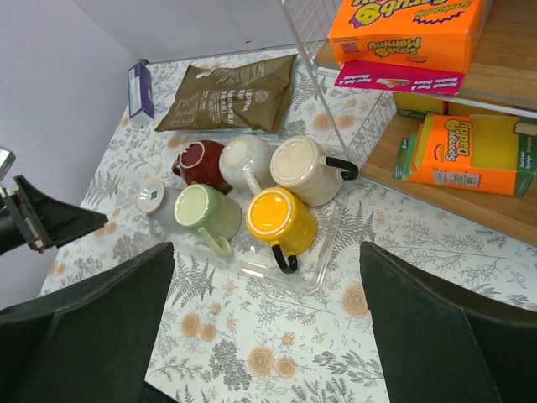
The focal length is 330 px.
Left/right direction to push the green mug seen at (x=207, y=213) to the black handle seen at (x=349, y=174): right.
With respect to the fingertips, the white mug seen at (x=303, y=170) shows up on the right side of the frame.
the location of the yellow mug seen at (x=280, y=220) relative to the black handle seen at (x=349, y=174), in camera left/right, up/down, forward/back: 10.5 cm left, 6.8 cm down and 3.5 cm back
